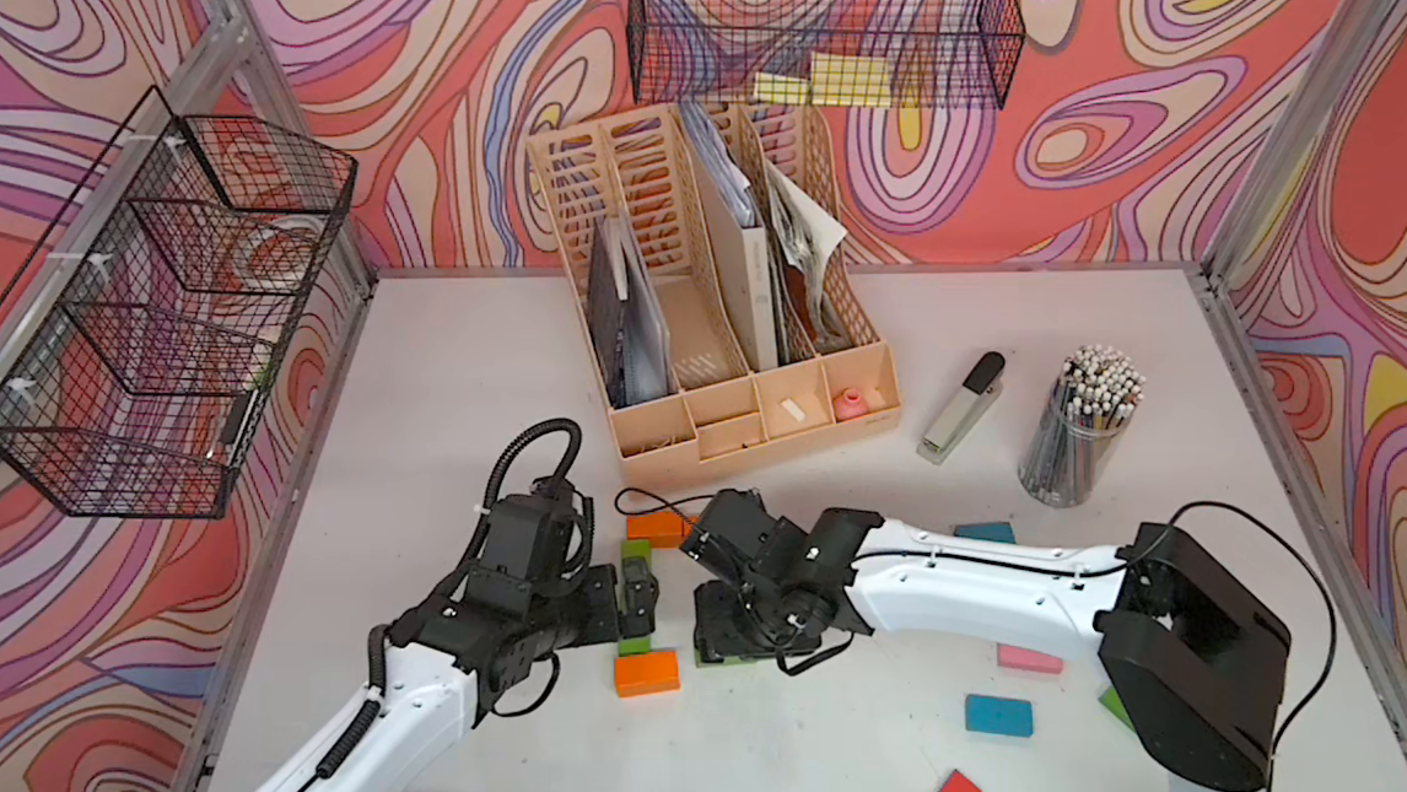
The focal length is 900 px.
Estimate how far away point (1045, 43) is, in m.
1.031
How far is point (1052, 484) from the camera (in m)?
0.983
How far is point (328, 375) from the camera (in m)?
1.173
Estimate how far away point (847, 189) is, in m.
1.181
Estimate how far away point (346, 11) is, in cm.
97.6
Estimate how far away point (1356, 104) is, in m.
1.003
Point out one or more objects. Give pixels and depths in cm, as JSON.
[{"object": "orange block", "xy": [651, 674], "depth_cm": 87.8}, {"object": "beige plastic file organizer", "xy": [728, 312], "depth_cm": 105.8}, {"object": "teal block", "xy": [1011, 718], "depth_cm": 85.1}]
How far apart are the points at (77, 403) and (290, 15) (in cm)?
49.1
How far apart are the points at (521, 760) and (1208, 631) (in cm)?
61.1
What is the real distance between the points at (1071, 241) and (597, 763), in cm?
89.9
